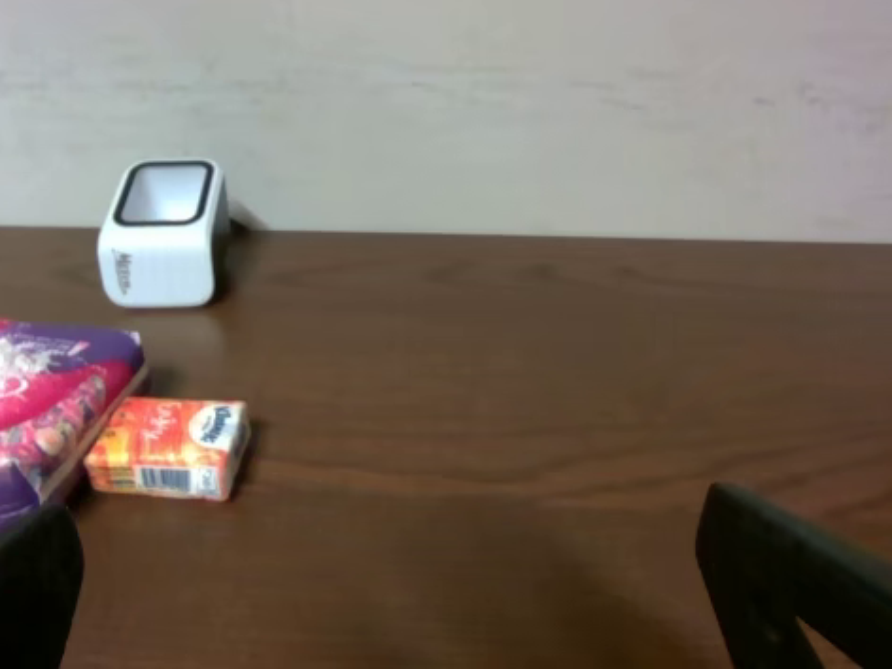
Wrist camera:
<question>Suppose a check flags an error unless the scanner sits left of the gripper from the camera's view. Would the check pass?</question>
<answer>yes</answer>
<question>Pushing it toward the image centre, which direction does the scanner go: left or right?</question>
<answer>right</answer>
